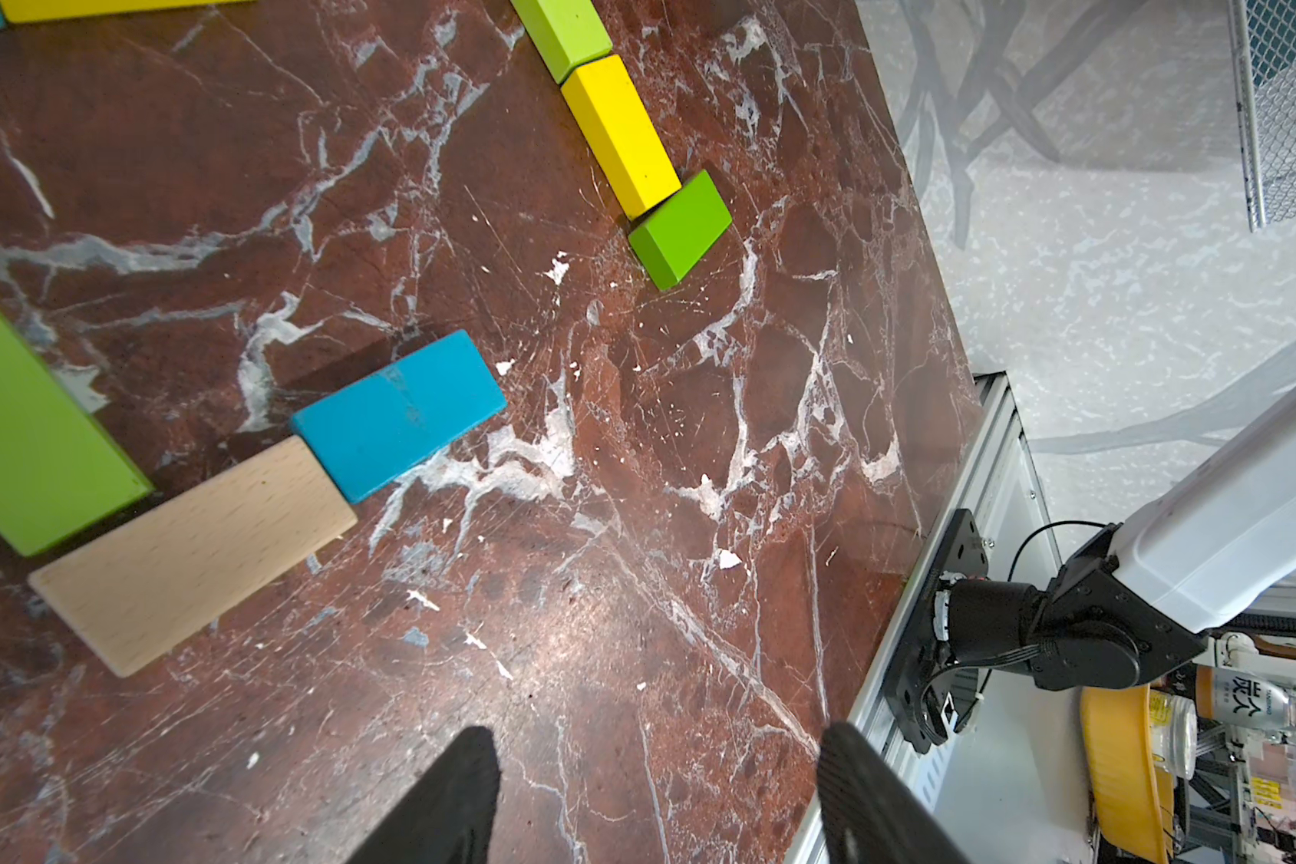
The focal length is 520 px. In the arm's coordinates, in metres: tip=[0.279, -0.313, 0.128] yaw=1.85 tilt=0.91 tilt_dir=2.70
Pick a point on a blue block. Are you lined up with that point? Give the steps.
Blue block: at (377, 427)
Spot straight below the gripper: (447, 655)
Gap right in the picture ~ -0.032 m
Gap up in the picture ~ 0.070 m
Picture right, in the arm's axes = (cos(yaw), sin(yaw)) = (cos(1.85), sin(1.85)) = (-0.276, 0.961)
Picture up, in the arm's axes = (-sin(yaw), cos(yaw)) = (-0.961, -0.276)
Move = gap right * picture right + gap up * picture up = -0.032 * (-0.276, 0.961) + 0.070 * (-0.961, -0.276) = (-0.058, -0.050) m
New position = tip + move = (0.279, -0.313) + (-0.058, -0.050) = (0.221, -0.363) m
Length of the move = sqrt((-0.058)**2 + (-0.050)**2) = 0.077 m
Lined up (within 0.02 m)? 0.077 >= 0.02, so no
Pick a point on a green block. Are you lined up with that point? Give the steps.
Green block: at (674, 238)
Spot straight below the gripper: (447, 655)
Gap right in the picture ~ 0.090 m
Gap up in the picture ~ 0.175 m
Picture right, in the arm's axes = (cos(yaw), sin(yaw)) = (cos(1.85), sin(1.85)) = (-0.276, 0.961)
Picture up, in the arm's axes = (-sin(yaw), cos(yaw)) = (-0.961, -0.276)
Move = gap right * picture right + gap up * picture up = 0.090 * (-0.276, 0.961) + 0.175 * (-0.961, -0.276) = (-0.193, 0.038) m
New position = tip + move = (0.279, -0.313) + (-0.193, 0.038) = (0.086, -0.275) m
Length of the move = sqrt((-0.193)**2 + 0.038**2) = 0.197 m
Lined up (within 0.02 m)? 0.197 >= 0.02, so no
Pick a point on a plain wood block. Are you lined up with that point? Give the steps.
Plain wood block: at (136, 589)
Spot straight below the gripper: (447, 655)
Gap right in the picture ~ -0.080 m
Gap up in the picture ~ 0.025 m
Picture right, in the arm's axes = (cos(yaw), sin(yaw)) = (cos(1.85), sin(1.85)) = (-0.276, 0.961)
Picture up, in the arm's axes = (-sin(yaw), cos(yaw)) = (-0.961, -0.276)
Move = gap right * picture right + gap up * picture up = -0.080 * (-0.276, 0.961) + 0.025 * (-0.961, -0.276) = (-0.002, -0.084) m
New position = tip + move = (0.279, -0.313) + (-0.002, -0.084) = (0.277, -0.397) m
Length of the move = sqrt((-0.002)**2 + (-0.084)**2) = 0.084 m
Lined up (within 0.02 m)? 0.084 >= 0.02, so no
